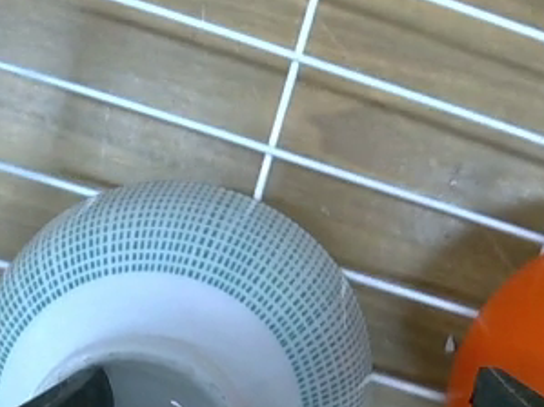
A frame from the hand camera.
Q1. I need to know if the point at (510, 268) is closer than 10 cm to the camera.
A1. nope

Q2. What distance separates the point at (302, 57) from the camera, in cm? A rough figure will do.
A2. about 24 cm

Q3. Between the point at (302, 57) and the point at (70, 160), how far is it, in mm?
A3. about 86 mm

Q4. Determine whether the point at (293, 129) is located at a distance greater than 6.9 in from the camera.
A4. yep

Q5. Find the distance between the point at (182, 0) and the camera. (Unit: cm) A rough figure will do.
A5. about 25 cm

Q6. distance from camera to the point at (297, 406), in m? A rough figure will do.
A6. about 0.17 m

